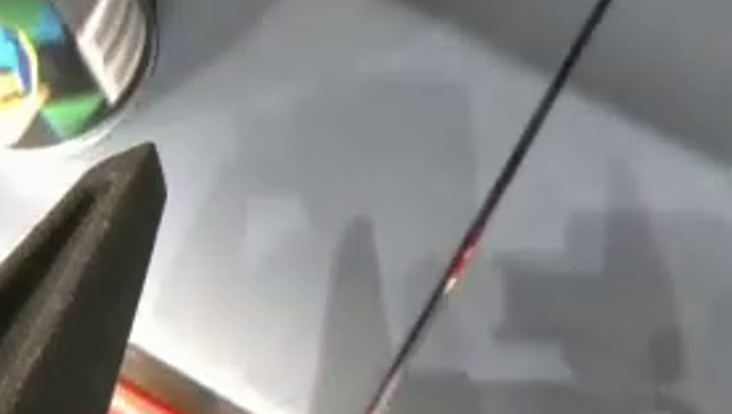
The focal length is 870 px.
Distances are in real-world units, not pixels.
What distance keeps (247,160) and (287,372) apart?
60 mm

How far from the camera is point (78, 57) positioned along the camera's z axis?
0.21 meters

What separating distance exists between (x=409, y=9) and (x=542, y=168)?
0.206 ft

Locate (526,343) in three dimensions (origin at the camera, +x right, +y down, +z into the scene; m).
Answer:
(0.043, 0.036, 0.223)

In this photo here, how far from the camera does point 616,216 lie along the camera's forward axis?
235 millimetres

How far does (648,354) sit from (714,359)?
0.058ft

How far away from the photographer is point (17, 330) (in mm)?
94

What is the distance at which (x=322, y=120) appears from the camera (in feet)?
0.81

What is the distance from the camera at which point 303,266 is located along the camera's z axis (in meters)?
0.23

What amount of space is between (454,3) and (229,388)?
0.420 ft

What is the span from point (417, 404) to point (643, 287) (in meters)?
0.07

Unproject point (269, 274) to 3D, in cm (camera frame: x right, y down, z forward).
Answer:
(-2.4, 1.8, 23.2)

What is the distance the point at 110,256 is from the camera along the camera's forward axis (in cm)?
10.6

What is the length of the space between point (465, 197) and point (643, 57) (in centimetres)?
7.0

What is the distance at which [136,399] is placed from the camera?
0.22 meters

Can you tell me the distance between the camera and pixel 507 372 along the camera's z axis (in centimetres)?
22.1

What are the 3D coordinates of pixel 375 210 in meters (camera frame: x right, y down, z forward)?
(0.004, 0.001, 0.237)

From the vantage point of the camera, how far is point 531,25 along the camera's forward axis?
0.838 feet
